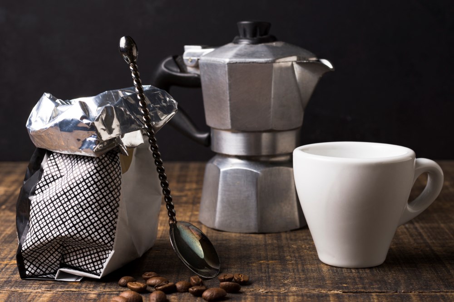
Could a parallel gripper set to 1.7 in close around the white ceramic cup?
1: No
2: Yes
1
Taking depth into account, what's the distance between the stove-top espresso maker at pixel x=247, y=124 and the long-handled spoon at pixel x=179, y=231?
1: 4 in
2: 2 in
1
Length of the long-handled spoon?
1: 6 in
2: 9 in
1
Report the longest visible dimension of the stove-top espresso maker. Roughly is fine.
5 in.
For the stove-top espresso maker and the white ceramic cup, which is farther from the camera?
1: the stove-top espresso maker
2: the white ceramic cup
1
